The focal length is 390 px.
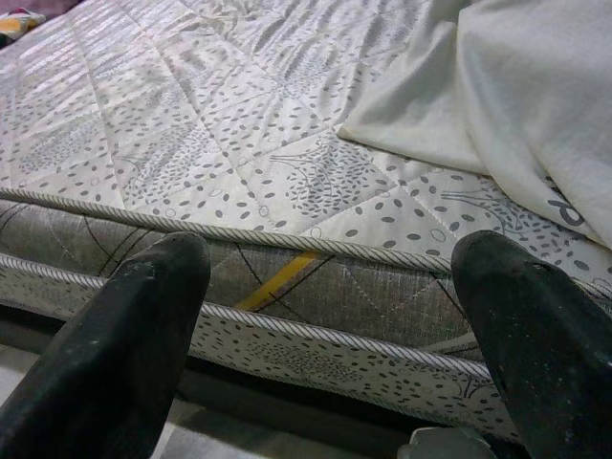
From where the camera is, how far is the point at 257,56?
0.490 metres

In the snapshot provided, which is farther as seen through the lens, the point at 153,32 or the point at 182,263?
the point at 153,32

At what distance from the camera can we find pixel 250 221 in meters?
0.295

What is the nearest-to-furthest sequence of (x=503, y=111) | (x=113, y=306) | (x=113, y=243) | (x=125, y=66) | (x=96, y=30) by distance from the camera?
(x=113, y=306) → (x=503, y=111) → (x=113, y=243) → (x=125, y=66) → (x=96, y=30)

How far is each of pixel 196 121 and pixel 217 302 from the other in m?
0.198

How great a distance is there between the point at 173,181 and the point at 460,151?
24.3cm

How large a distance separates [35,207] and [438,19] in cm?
38.2

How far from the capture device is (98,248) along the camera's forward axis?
32.9 centimetres

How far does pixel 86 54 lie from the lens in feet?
1.929

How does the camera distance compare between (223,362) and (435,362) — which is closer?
(435,362)

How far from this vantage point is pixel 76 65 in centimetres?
56.2

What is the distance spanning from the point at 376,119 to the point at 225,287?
0.188 meters

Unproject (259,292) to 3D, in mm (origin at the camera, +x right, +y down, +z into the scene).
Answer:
(-36, 47, 290)

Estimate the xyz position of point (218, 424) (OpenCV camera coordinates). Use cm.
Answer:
(-14.0, 30.5, 60.3)

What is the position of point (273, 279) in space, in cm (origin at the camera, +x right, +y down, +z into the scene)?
(-2.6, 3.7, 28.1)

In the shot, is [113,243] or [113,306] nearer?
[113,306]

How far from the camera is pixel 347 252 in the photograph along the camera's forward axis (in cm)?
26.1

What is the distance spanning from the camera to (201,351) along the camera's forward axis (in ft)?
1.394

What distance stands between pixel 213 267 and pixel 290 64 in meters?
0.286

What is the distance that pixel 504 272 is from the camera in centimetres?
7.8

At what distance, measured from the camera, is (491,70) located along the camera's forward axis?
0.853 ft

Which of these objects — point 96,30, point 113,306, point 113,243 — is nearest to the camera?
point 113,306

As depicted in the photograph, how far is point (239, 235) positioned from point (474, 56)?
208 mm
